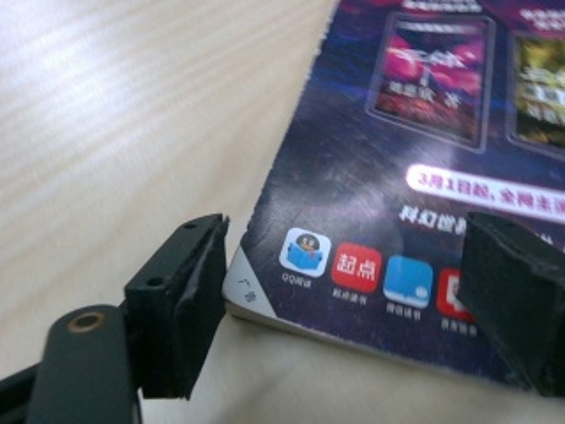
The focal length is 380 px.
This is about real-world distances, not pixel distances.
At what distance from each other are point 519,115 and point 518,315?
0.090 metres

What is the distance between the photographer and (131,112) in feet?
0.505

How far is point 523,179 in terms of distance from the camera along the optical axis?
0.113 meters

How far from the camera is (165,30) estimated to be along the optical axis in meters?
0.174

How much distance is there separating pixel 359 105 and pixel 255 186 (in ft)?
0.148

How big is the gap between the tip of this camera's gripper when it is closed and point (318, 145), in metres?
0.030

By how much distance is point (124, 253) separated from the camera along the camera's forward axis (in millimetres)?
127

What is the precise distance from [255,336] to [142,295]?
0.173ft

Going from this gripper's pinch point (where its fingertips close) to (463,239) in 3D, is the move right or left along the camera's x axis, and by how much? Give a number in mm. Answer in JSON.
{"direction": "right", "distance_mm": 27}

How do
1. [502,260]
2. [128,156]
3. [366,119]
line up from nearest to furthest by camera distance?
[502,260] < [366,119] < [128,156]

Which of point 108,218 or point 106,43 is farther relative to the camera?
point 106,43

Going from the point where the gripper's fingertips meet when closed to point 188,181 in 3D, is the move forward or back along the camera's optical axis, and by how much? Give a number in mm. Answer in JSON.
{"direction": "forward", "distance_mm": 25}

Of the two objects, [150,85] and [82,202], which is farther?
[150,85]

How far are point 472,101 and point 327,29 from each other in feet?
0.218

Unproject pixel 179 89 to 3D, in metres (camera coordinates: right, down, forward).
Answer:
(-0.041, -0.049, 0.157)

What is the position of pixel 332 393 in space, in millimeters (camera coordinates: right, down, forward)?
(14, 49, 102)

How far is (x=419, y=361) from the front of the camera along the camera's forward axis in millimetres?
98

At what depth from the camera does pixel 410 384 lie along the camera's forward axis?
101mm

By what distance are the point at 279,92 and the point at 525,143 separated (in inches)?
3.59

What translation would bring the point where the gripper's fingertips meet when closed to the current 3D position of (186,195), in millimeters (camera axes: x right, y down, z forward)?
(-52, -13, 22)

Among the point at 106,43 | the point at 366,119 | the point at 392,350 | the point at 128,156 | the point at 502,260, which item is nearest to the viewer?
the point at 502,260

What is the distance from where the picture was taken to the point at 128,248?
0.419 feet

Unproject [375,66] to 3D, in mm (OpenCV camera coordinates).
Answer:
(35, -55, 142)

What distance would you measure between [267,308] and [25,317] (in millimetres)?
74

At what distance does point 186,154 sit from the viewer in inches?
5.60

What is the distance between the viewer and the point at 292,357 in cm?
10.7

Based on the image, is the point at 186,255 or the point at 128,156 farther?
the point at 128,156
